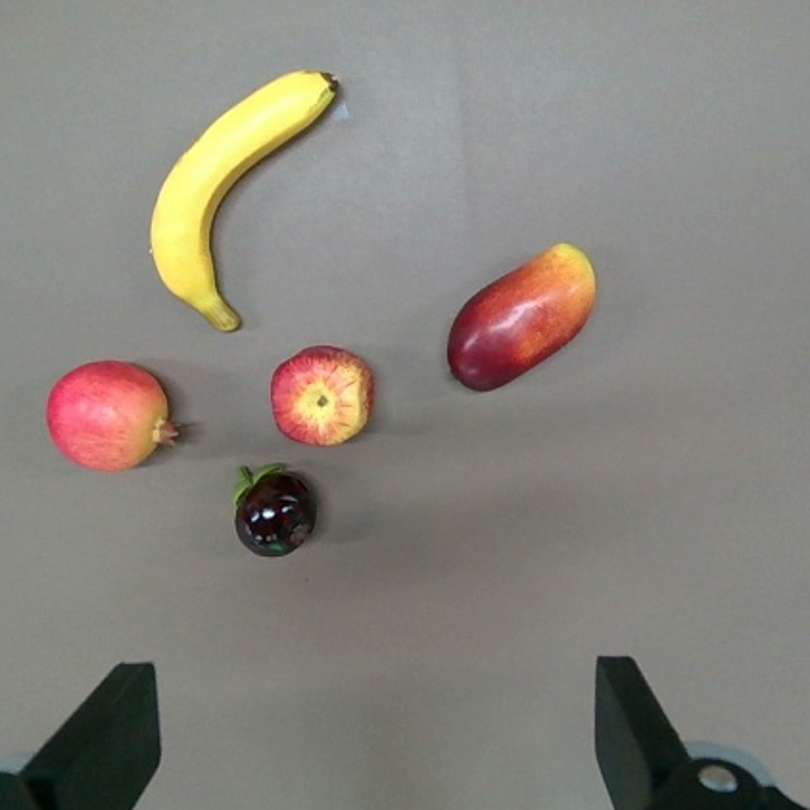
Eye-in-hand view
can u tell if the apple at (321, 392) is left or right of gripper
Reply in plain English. Left for the apple at (321, 392).
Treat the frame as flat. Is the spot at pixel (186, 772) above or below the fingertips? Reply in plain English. The spot at pixel (186, 772) appears below the fingertips in the frame.
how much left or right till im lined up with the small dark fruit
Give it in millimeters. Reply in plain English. Looks like 98 mm left.
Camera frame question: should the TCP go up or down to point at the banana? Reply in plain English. Up.
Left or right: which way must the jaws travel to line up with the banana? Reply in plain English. left
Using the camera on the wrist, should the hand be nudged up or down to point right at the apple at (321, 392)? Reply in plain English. Nudge it up.
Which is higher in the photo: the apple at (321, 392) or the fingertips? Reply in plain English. In the photo, the apple at (321, 392) appears higher than the fingertips.
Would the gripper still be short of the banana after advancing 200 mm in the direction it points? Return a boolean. true
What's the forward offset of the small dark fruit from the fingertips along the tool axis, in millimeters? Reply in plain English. Approx. 358 mm.
